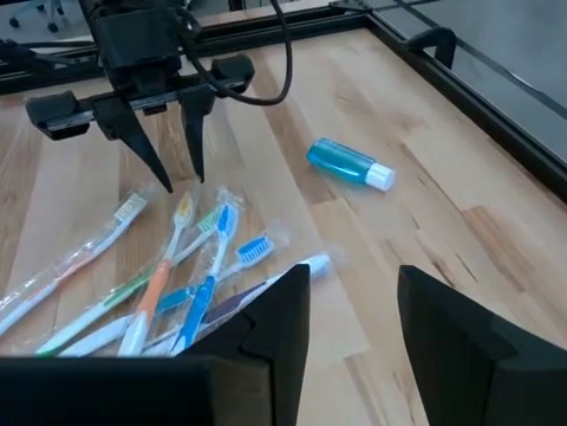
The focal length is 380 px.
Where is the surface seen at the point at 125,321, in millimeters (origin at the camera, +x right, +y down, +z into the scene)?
(-115, 79, 292)

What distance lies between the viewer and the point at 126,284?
12.68 inches

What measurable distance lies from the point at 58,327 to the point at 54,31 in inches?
148.80

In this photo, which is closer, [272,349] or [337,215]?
[272,349]

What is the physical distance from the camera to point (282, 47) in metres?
0.62

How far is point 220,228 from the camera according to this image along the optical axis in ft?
1.08

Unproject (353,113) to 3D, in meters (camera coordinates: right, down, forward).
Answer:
(0.088, -0.124, 0.471)

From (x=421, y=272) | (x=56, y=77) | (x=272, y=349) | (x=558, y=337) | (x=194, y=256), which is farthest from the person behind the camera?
(x=56, y=77)

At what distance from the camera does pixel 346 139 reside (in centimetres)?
43.6

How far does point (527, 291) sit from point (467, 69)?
2.37 meters

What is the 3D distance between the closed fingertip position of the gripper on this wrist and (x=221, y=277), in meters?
0.22

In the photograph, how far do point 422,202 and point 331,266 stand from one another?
113mm

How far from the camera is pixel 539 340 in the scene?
0.06m

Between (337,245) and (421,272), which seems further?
(337,245)

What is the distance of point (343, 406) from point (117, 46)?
0.964 feet

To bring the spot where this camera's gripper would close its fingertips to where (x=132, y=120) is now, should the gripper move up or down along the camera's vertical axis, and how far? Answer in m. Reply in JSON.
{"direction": "up", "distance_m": 0.095}

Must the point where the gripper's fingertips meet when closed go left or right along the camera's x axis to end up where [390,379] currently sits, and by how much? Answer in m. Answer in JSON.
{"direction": "right", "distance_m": 0.051}

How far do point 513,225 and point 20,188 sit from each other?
0.49m

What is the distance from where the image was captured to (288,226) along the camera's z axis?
0.35 m

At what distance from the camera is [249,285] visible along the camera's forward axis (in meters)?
0.31

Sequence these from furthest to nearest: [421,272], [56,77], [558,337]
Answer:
1. [56,77]
2. [558,337]
3. [421,272]

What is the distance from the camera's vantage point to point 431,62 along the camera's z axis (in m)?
0.51

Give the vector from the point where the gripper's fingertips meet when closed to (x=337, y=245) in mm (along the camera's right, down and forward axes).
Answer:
(27, 9, 223)

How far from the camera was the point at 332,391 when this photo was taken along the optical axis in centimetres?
24.8

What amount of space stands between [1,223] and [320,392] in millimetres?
348

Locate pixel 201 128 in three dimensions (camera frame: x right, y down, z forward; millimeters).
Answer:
(-72, -75, 351)
